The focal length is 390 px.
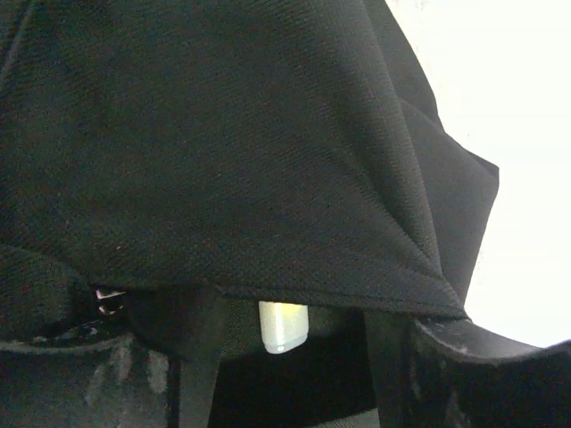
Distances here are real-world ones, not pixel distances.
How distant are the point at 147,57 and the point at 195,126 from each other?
2.5cm

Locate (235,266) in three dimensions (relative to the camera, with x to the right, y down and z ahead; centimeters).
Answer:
(-1.2, 1.3, 9.4)

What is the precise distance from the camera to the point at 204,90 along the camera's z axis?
0.357 ft

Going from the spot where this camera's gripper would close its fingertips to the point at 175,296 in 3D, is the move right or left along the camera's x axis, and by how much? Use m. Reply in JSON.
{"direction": "left", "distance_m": 0.031}

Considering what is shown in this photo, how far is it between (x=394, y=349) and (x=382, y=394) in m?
0.023

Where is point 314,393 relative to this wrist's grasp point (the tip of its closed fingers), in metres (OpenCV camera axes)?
(0.009, 0.061, 0.019)

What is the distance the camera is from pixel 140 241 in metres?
0.098

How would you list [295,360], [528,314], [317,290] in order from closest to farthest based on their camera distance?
[317,290]
[295,360]
[528,314]

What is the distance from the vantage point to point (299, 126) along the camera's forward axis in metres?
0.107

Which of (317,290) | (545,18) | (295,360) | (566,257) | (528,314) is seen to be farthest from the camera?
(528,314)

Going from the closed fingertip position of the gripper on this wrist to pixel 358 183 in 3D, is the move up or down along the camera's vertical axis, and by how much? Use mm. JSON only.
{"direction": "up", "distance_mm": 27}

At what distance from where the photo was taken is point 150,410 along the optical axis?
0.251 ft

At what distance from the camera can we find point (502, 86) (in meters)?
0.479

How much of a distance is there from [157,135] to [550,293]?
1.904 ft

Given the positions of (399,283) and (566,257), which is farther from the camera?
(566,257)

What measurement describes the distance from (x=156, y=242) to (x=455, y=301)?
75mm

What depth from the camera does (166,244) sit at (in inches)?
3.85

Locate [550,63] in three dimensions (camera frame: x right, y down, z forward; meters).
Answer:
(0.315, -0.179, 0.436)

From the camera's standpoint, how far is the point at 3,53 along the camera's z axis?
0.104 meters

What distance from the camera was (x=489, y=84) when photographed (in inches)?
19.21

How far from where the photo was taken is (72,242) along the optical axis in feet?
0.322

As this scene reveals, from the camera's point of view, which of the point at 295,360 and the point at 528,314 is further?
the point at 528,314

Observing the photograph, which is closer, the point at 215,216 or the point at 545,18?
the point at 215,216

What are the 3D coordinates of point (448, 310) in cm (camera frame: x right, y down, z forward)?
(3.8, 2.3, 8.7)

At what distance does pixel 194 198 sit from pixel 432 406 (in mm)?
73

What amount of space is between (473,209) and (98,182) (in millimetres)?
162

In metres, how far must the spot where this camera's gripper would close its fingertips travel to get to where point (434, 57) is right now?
0.337
